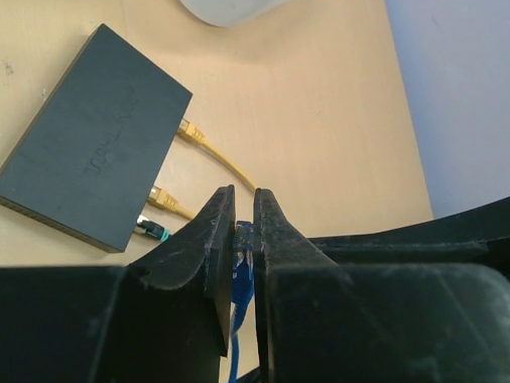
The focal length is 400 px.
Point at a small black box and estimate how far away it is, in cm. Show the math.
Position in the image: (80, 172)
Edges: (41, 108), (153, 182)
Apparent span = sqrt((153 - 41)^2 + (182 - 108)^2) = 134 px
Actual span: about 9.8 cm
Depth = focal length * actual span / apparent span = 400 * 9.8 / 134 = 29.3 cm
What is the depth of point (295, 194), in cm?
48.2
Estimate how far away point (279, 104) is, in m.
0.494
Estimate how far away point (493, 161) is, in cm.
70.4
